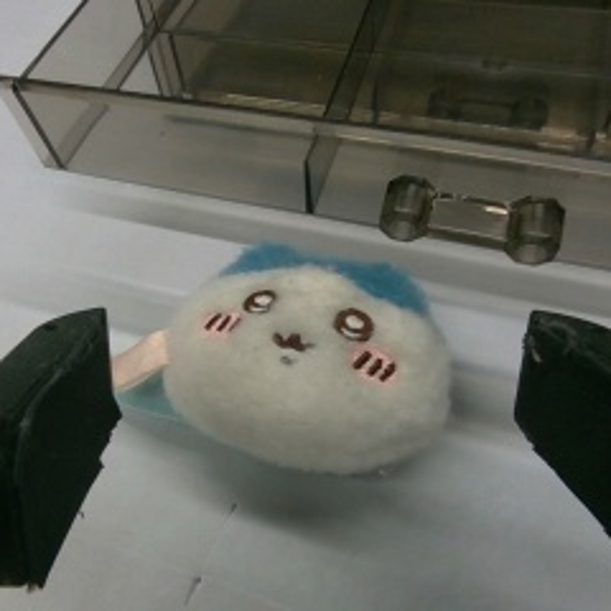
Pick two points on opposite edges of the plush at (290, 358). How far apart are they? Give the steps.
Real span ≈ 6.3 cm
Opposite edges: (166, 337), (450, 385)
Apparent span = √((450 - 166)² + (385 - 337)²) = 288 px
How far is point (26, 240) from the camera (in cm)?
18.7
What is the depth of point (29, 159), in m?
0.213
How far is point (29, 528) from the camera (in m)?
0.064
